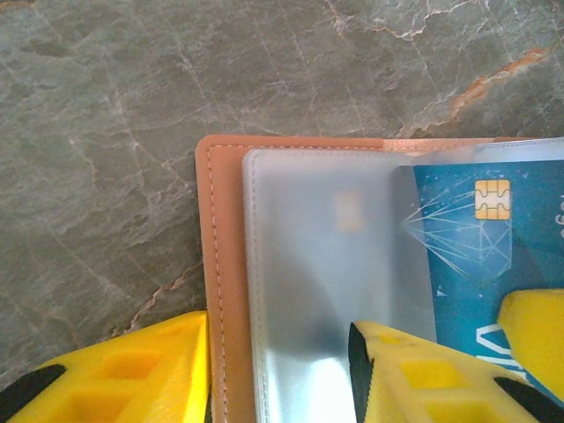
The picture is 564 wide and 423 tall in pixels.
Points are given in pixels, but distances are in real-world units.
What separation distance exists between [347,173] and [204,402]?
2.69 inches

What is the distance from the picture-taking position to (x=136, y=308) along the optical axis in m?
0.089

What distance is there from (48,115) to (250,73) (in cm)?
5.4

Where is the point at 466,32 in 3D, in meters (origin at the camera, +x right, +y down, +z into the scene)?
(0.069, -0.066, 0.125)

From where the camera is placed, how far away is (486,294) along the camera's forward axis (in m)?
0.091

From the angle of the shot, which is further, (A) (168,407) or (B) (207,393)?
(B) (207,393)

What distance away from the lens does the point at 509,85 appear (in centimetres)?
13.0

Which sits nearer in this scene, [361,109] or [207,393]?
[207,393]

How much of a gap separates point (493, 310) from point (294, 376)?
5.5 cm

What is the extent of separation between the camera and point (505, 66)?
0.130 m

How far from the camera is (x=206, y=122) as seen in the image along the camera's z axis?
96 millimetres

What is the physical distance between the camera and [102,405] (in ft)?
0.198

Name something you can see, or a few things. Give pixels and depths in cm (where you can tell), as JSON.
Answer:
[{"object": "card holder", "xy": [227, 291], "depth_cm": 8.8}, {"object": "clear sleeve", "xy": [317, 264]}, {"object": "blue card", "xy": [476, 256], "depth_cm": 9.2}]

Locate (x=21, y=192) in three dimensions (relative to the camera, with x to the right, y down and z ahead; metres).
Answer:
(-0.062, -0.005, 0.083)

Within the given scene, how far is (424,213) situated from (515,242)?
23 millimetres

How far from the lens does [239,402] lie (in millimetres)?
89

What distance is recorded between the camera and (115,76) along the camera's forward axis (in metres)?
0.090

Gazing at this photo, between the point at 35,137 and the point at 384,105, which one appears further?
the point at 384,105
